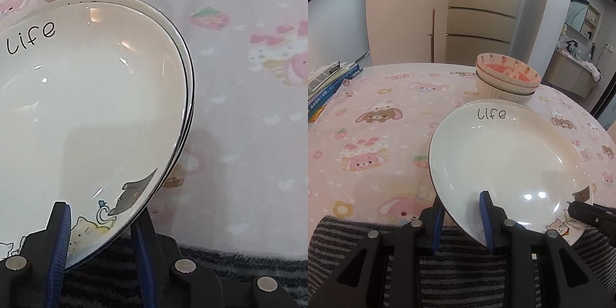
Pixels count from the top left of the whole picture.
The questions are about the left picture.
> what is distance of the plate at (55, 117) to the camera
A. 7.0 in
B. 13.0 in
A. 7.0 in
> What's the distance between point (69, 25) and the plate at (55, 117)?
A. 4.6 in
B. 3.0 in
B. 3.0 in
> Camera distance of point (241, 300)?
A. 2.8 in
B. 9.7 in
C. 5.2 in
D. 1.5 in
A. 2.8 in
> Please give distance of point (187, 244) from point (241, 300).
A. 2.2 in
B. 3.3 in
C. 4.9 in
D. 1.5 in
B. 3.3 in
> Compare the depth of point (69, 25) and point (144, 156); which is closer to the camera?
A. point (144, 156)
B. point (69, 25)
A. point (144, 156)
